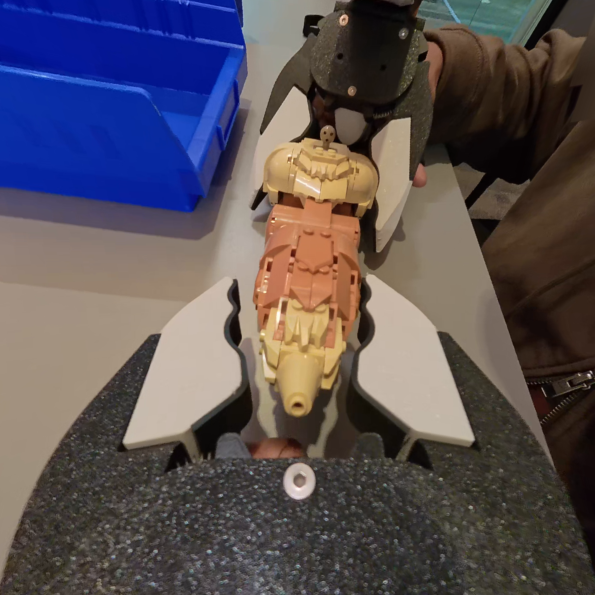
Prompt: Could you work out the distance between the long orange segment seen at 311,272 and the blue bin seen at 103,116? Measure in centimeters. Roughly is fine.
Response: 16 centimeters

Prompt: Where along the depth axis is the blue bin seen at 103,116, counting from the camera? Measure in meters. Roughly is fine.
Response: 0.16 meters

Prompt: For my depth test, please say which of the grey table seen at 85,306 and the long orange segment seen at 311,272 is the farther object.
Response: the grey table

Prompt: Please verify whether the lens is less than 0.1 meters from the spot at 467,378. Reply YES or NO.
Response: YES

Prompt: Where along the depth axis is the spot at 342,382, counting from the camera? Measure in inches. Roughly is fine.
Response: 7 inches

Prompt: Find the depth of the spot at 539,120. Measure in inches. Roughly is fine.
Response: 11 inches

